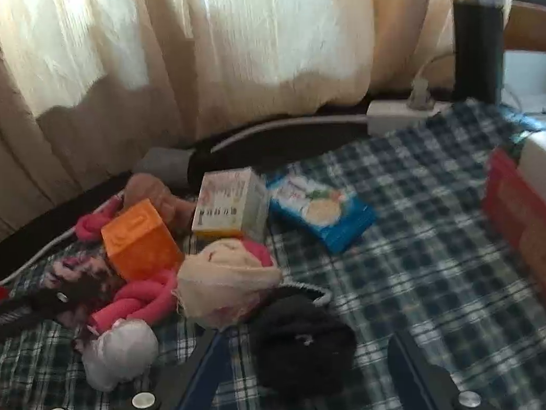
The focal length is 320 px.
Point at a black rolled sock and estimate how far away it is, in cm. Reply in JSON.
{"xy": [304, 350], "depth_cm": 15.1}
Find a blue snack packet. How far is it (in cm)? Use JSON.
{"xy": [322, 209], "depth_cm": 25.1}
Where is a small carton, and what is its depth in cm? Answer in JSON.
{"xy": [230, 204], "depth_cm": 23.2}
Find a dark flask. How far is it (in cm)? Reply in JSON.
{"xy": [477, 42], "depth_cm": 28.4}
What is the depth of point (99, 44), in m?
0.297
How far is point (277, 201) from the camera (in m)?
0.271
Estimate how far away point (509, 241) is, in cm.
21.3
